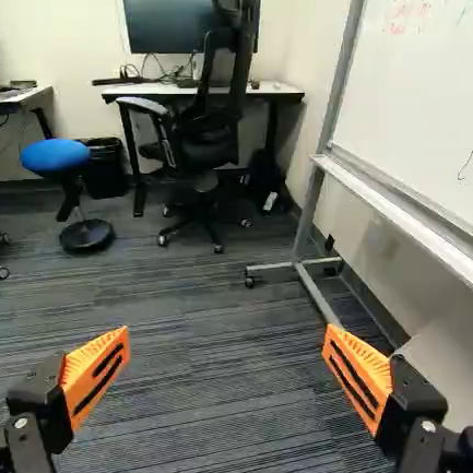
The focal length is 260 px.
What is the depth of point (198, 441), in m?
0.865
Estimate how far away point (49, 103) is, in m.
1.851
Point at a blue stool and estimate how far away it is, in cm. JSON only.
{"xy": [56, 158], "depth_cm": 122.4}
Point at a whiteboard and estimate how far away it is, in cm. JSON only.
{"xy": [449, 109], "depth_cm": 54.3}
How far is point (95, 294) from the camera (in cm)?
136.3
